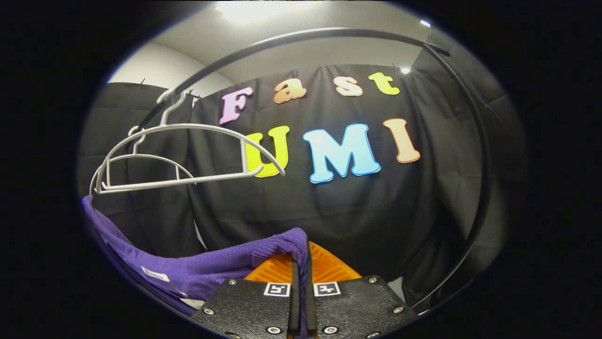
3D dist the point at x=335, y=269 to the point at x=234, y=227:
85.4 centimetres
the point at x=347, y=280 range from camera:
6.6 centimetres
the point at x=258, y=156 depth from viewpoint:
85.0 centimetres
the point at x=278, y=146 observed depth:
84.1 centimetres
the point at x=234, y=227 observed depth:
77.3 centimetres
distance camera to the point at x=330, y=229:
66.9 centimetres
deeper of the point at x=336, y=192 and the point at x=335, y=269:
the point at x=336, y=192
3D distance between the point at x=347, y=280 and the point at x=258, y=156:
85.3 centimetres
